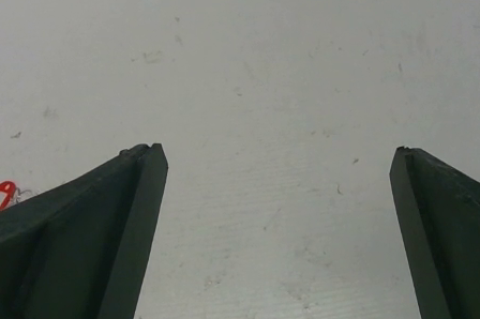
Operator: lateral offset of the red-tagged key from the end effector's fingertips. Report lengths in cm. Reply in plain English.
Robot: Laterally, the red-tagged key lies away from the gripper tips by 26.2 centimetres left.
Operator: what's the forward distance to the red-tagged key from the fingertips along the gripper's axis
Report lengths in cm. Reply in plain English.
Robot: For the fingertips to be even with the red-tagged key, the arm must advance 13.4 centimetres.
